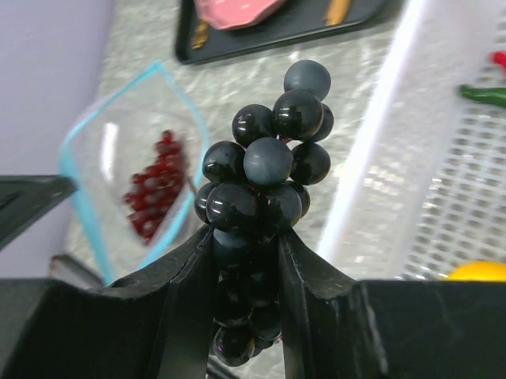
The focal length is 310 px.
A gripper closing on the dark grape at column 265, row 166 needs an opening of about 18 millimeters.
